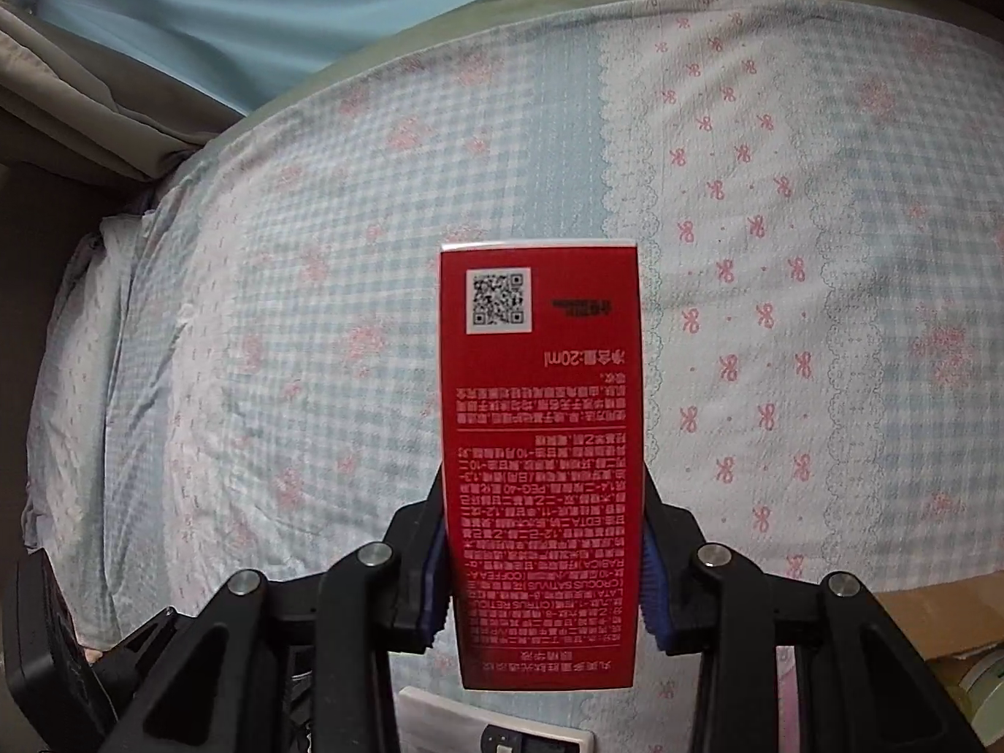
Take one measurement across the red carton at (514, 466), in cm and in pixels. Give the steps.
Actual span ≈ 3.7 cm
Endpoints: (443, 468), (642, 463)
Apparent span = √((642 - 443)² + (468 - 463)²) = 199 px
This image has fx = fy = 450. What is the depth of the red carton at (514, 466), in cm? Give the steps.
Depth = focal length · actual span / apparent span = 450 · 3.7 / 199 = 8.4 cm
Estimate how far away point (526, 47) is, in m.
0.352
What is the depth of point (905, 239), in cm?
21.9
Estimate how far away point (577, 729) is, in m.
0.234
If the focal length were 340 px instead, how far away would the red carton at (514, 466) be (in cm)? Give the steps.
Depth = focal length · actual span / apparent span = 340 · 3.7 / 199 = 6.3 cm
